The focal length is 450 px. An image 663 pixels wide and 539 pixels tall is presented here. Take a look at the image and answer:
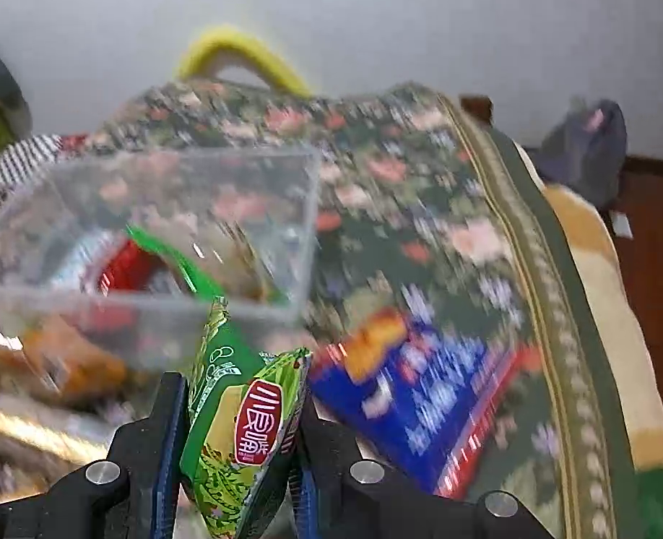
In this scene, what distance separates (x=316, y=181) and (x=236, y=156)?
7.5 centimetres

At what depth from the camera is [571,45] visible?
50.13 inches

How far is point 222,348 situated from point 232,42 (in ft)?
4.771

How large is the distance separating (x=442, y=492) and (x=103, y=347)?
0.217m

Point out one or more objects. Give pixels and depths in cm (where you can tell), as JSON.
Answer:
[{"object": "clear box", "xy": [68, 264]}, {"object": "flowery blanket", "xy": [444, 207], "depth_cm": 41.1}, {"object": "small green foil snack packet", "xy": [242, 438], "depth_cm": 8.1}]

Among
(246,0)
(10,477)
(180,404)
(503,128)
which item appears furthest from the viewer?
(503,128)

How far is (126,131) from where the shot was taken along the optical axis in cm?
56.2

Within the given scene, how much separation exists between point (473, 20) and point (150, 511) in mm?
1557

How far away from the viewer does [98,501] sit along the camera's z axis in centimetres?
6.0

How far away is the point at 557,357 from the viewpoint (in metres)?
0.264

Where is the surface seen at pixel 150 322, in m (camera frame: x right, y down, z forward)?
(-0.096, 0.029, 0.224)

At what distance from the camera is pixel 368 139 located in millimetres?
554

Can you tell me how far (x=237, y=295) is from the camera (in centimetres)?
25.3

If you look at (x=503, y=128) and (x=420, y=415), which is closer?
(x=420, y=415)

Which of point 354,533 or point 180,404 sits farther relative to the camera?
point 180,404

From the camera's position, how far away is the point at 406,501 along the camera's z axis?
6.8cm

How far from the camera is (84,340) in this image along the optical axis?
224 mm

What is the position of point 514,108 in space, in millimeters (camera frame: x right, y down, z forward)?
(691, -570, 1461)
